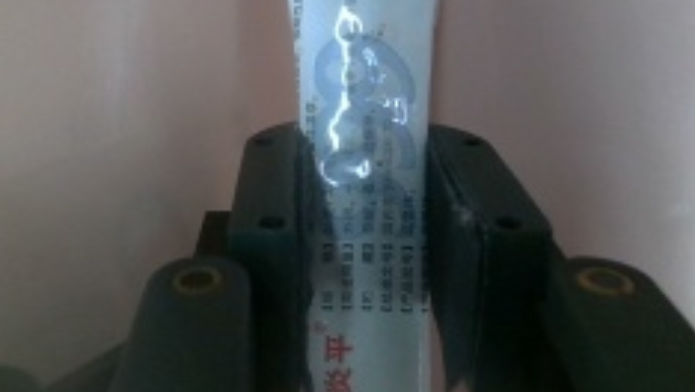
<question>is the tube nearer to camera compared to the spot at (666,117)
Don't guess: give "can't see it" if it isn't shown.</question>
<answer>Yes</answer>
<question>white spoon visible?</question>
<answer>No</answer>
